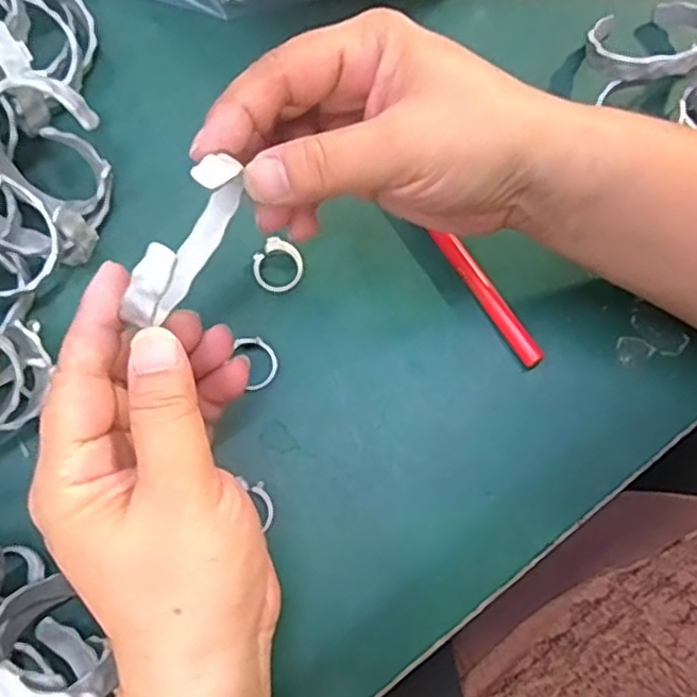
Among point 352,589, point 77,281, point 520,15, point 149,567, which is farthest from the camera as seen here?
point 520,15

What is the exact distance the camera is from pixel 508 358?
308 mm

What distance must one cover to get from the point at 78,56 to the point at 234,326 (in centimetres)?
15.1

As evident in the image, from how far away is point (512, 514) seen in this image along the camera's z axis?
28.9 centimetres

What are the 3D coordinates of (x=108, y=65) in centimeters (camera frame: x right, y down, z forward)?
(-12.0, -14.2, 34.7)

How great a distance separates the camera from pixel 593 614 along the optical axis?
0.240 meters

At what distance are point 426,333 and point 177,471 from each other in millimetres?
144

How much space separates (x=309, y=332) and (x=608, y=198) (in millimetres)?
135

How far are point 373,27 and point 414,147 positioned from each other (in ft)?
0.148

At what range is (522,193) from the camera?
9.65 inches

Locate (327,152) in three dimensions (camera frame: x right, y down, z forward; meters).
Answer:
(-0.007, -0.064, 0.227)

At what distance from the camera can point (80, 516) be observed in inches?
7.98

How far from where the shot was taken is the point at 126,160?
333 millimetres

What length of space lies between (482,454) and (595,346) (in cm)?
7.3

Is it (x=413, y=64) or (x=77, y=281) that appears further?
(x=77, y=281)

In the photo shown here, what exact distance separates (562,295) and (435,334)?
0.063 metres

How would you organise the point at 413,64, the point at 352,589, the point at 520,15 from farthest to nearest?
the point at 520,15 → the point at 352,589 → the point at 413,64

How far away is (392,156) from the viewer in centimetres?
22.2

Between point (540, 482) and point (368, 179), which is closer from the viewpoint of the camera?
point (368, 179)

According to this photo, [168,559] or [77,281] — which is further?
[77,281]

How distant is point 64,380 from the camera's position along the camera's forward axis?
0.212 m

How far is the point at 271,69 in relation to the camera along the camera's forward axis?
0.224 metres

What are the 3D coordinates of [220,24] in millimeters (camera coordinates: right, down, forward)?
(-66, -166, 356)
